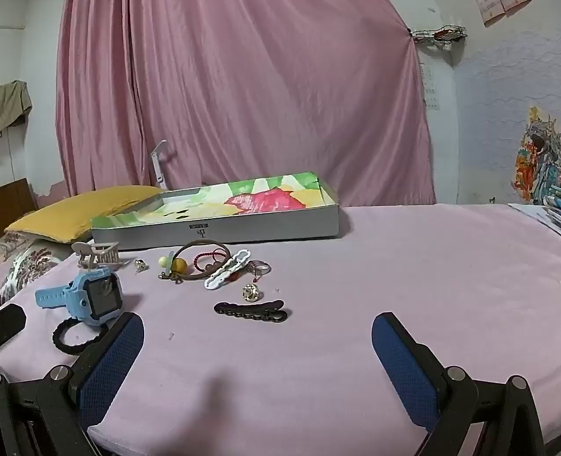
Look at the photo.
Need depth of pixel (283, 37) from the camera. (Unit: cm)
~112.7 cm
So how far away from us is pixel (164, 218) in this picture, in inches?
~17.8 in
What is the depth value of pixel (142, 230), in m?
~0.305 m
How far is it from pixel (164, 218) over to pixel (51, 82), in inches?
~88.1 in
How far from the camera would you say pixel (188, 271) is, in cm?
~25.8 cm
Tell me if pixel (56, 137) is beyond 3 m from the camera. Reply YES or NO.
NO
